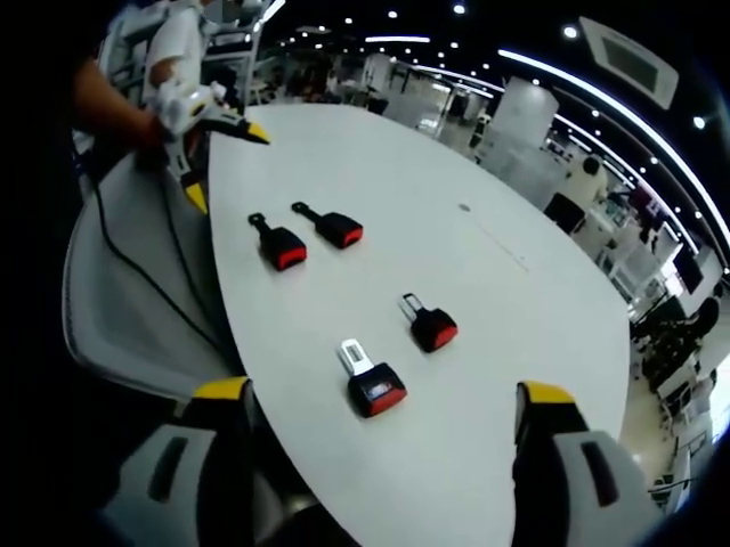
The point at (374,227) — depth in centimeters? Tell me briefly.
The depth is 45 cm.
From where this photo was taken, how far away is the point at (460,407) in centimeters? Tell me briefly.
25 cm from the camera.
For this image, is the point at (423,475) less than 40 cm away from the camera? Yes or no?
Yes.
Given the point at (465,130) and the point at (494,367), return the one farther from the camera. Tell me briefly.
Farther: the point at (465,130)
Depth reading at the point at (440,369) in centimeters? Tell me briefly.
28 cm or so.
what depth is the point at (388,233) at
[centimeters] Tell me briefly.
The depth is 45 cm.
